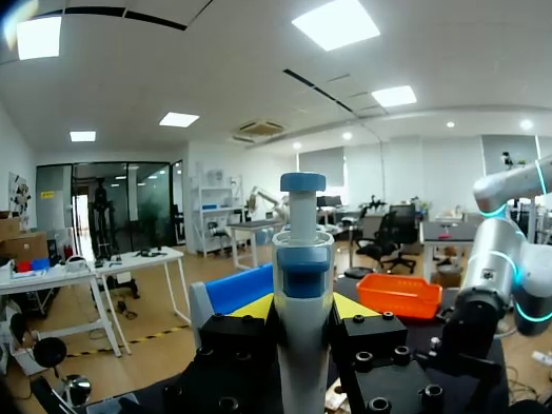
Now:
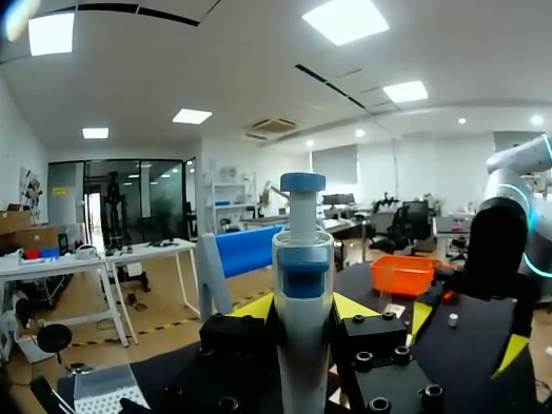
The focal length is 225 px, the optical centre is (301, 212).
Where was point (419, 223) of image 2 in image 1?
[406, 227]
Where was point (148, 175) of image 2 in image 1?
[135, 177]
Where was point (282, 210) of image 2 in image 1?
[269, 214]
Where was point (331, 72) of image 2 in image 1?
[319, 76]
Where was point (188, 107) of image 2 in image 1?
[175, 111]
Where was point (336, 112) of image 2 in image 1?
[323, 115]
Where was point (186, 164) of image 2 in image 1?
[174, 167]
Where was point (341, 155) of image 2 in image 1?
[328, 157]
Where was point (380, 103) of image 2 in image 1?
[368, 107]
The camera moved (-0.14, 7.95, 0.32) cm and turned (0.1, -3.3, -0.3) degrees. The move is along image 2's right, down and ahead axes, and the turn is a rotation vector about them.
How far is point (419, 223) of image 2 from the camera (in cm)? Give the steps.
In image 1: (406, 227)
Lens distortion: too large to triangulate
Depth by eye ≈ 305.7 cm
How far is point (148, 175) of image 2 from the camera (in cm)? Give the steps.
In image 1: (135, 177)
Lens distortion: too large to triangulate
Depth by eye ≈ 463.3 cm
